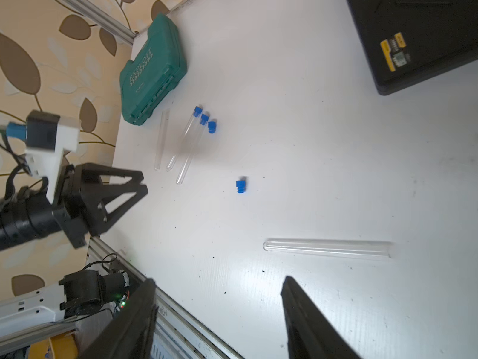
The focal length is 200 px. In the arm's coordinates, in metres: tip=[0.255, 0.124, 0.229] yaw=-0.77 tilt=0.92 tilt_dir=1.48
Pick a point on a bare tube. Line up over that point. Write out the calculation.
Bare tube: at (367, 249)
Going straight down, the gripper lands at: (323, 247)
Error right in the image: about 0.047 m
Error up in the image: about 0.001 m
Image right, in the arm's axes = (cos(yaw), sin(yaw)) = (cos(-0.77), sin(-0.77)) = (0.718, -0.696)
Image up, in the arm's axes = (-sin(yaw), cos(yaw)) = (0.696, 0.718)
Move = error right * image right + error up * image up = 0.047 * (0.718, -0.696) + 0.001 * (0.696, 0.718) = (0.034, -0.032) m
Target = tip + move = (0.255, 0.124) + (0.034, -0.032) = (0.289, 0.092) m
Length of the move = sqrt(0.034^2 + (-0.032)^2) = 0.047 m
Lined up before moving (within 0.02 m)? 0.047 >= 0.02, so no
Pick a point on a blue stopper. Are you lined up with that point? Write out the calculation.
Blue stopper: at (212, 125)
Going straight down, the gripper lands at: (323, 247)
Error right in the image: about -0.186 m
Error up in the image: about 0.211 m
Image right, in the arm's axes = (cos(yaw), sin(yaw)) = (cos(-0.77), sin(-0.77)) = (0.718, -0.696)
Image up, in the arm's axes = (-sin(yaw), cos(yaw)) = (0.696, 0.718)
Move = error right * image right + error up * image up = -0.186 * (0.718, -0.696) + 0.211 * (0.696, 0.718) = (0.013, 0.281) m
Target = tip + move = (0.255, 0.124) + (0.013, 0.281) = (0.268, 0.405) m
Length of the move = sqrt(0.013^2 + 0.281^2) = 0.281 m
Lined up (within 0.02 m)? 0.281 >= 0.02, so no
